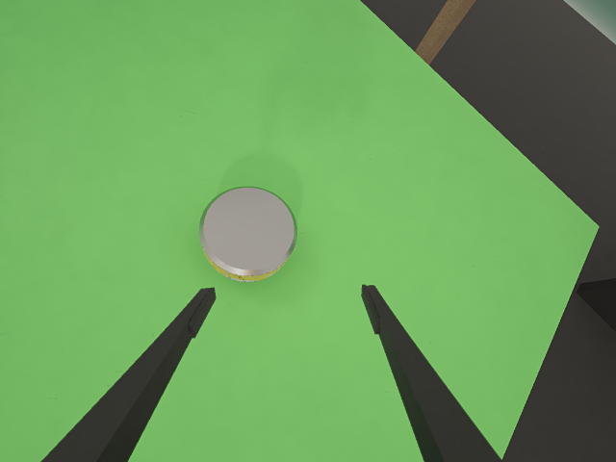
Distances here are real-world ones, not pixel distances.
- Estimate the distance that separates pixel (x=548, y=341) and pixel (x=147, y=296).
- Roughly 43.1 cm.
- What is the distance between the camera and the can seen at (x=247, y=233)?
- Roughly 22.7 cm.
- I need to know: is pixel (x=179, y=384) over 30 cm from the camera?
- No.
- whats closer to the camera pixel (x=147, y=296) or pixel (x=548, y=341)
- Pixel (x=147, y=296).
